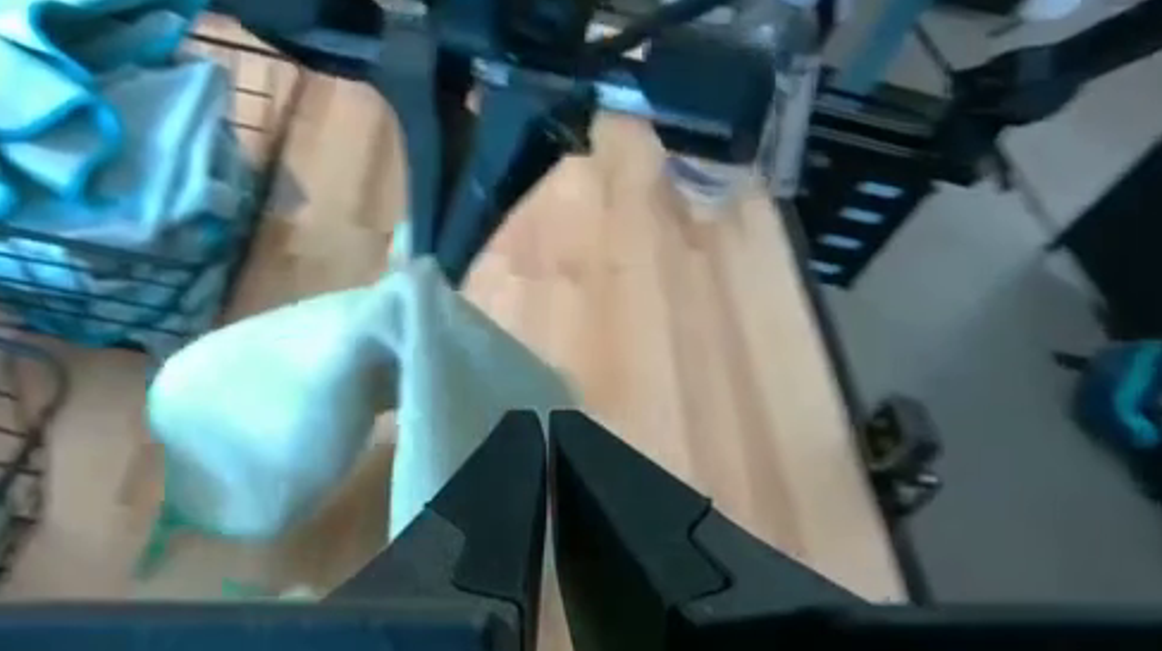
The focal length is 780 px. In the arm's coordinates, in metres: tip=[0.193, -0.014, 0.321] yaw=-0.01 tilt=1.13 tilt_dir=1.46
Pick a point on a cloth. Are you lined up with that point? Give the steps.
Cloth: pixel (58, 189)
Spot straight below the gripper: below the picture
Offset right in the picture ≈ -0.202 m
Offset up in the picture ≈ 0.283 m
Picture right, in the arm's axes = (cos(yaw), sin(yaw)) = (cos(-0.01), sin(-0.01)) = (1.000, -0.010)
Picture up, in the arm's axes = (-sin(yaw), cos(yaw)) = (0.010, 1.000)
Move = offset right × picture right + offset up × picture up = -0.202 × (1.000, -0.010) + 0.283 × (0.010, 1.000) = (-0.199, 0.285) m
Target = tip + move = (0.193, -0.014) + (-0.199, 0.285) = (-0.006, 0.271) m
Distance to move = √((-0.199)² + 0.285²) = 0.348 m
Lined up (within 0.02 m)? 0.348 ≥ 0.02, so no
